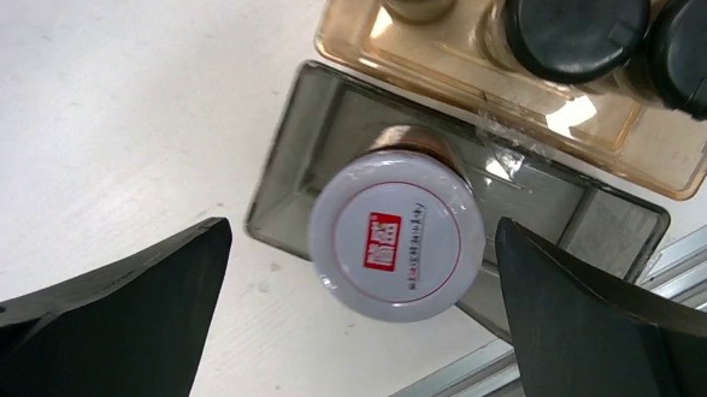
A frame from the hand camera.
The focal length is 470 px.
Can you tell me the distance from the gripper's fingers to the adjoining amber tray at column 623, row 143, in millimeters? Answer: ~159 mm
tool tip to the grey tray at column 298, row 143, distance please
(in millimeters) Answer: ~71 mm
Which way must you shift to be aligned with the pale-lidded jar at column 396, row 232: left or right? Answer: Right
